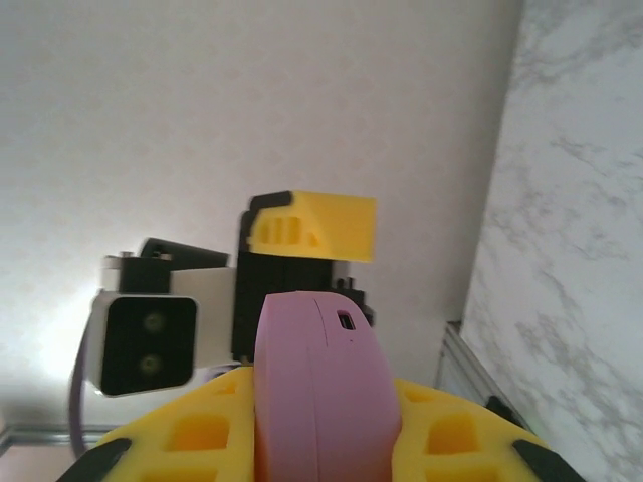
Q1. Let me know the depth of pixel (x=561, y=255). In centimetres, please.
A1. approx. 49.1 cm

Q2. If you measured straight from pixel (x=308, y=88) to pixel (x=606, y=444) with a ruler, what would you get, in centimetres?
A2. approx. 62.9 cm

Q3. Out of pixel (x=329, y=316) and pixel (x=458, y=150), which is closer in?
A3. pixel (x=329, y=316)

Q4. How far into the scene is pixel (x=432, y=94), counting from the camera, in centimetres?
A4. approx. 69.1 cm

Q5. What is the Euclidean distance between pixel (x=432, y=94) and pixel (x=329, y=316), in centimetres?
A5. approx. 69.1 cm

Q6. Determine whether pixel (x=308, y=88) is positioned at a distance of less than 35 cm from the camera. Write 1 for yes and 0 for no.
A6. 0

